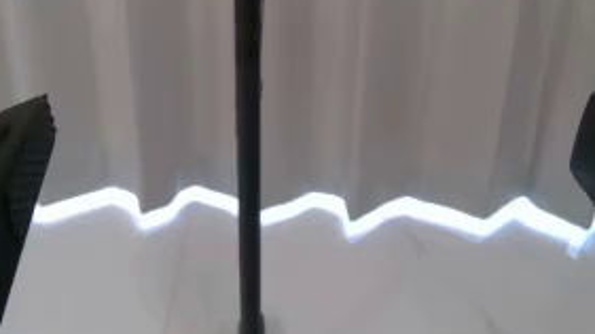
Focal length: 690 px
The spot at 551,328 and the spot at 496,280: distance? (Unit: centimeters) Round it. Approximately 12 cm
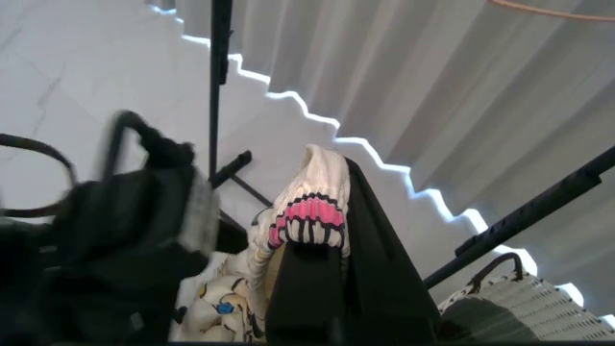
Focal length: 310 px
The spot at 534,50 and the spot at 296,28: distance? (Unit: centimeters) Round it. Approximately 78 cm
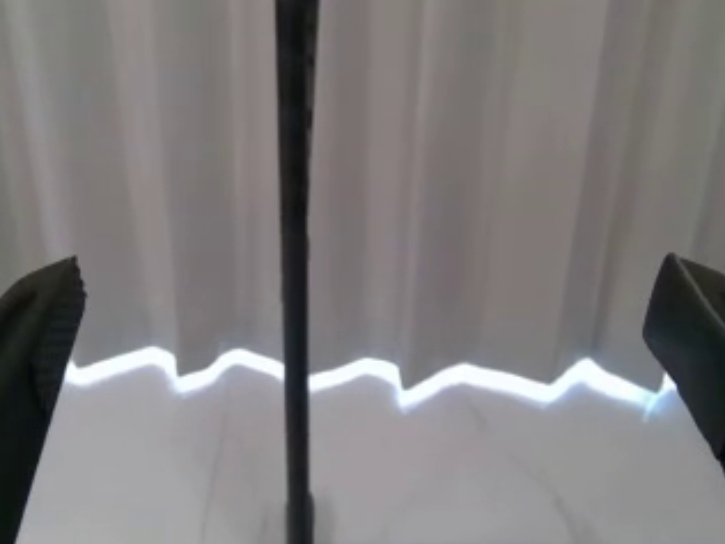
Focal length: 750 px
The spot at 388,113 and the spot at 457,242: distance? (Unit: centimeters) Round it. Approximately 25 cm
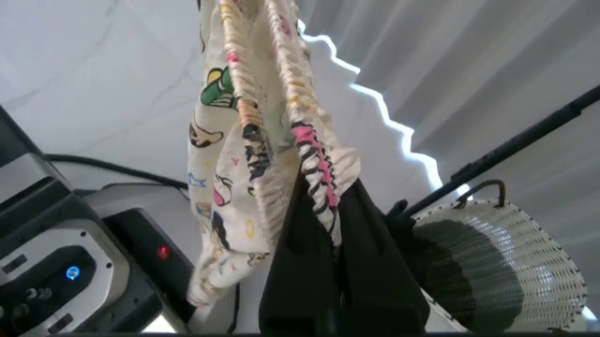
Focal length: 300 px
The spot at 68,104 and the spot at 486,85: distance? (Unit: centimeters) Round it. Approximately 146 cm
